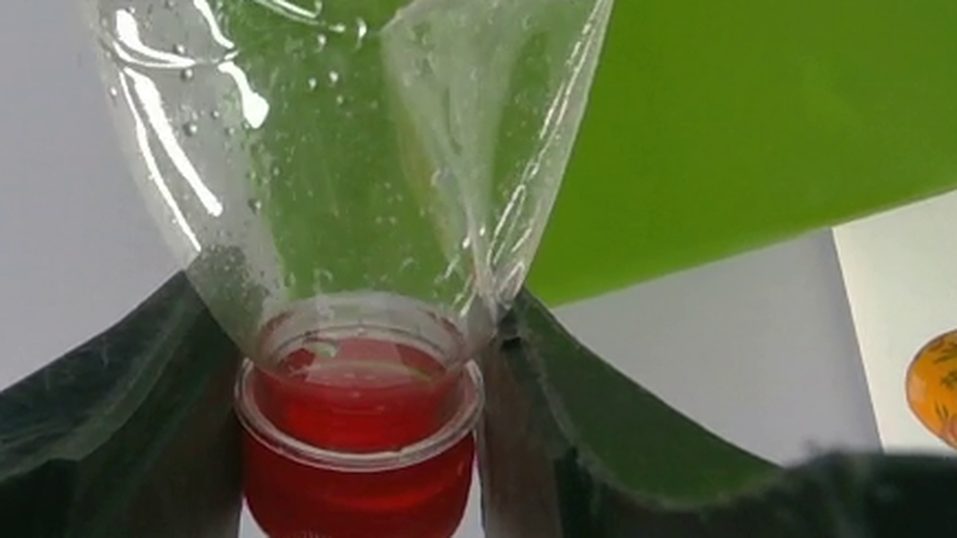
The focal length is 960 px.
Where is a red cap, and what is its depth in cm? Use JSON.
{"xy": [356, 415], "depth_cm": 10.4}
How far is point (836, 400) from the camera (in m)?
0.75
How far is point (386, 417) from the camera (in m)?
0.10
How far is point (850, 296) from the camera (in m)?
0.73
